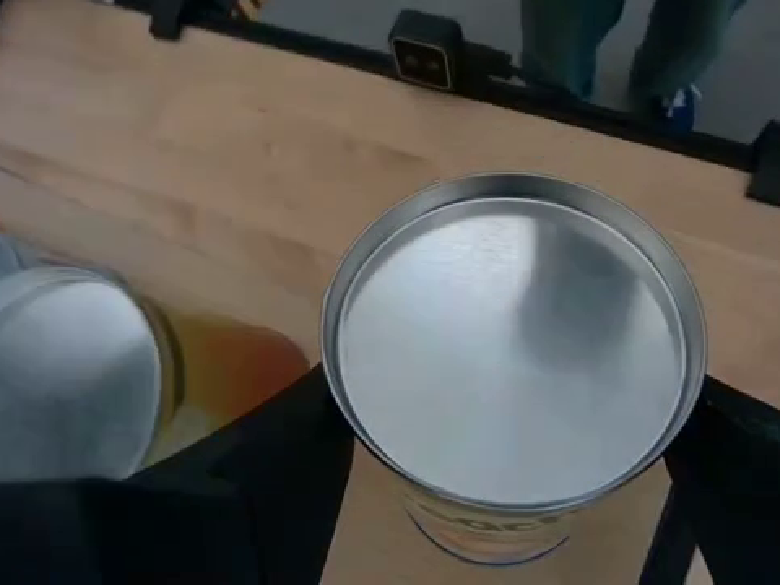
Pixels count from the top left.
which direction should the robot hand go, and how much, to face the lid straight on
0.2 cm to the left; 1.3 cm up
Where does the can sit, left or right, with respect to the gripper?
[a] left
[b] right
[a]
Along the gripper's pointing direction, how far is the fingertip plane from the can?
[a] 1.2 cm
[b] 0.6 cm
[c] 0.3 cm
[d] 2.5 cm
[d]
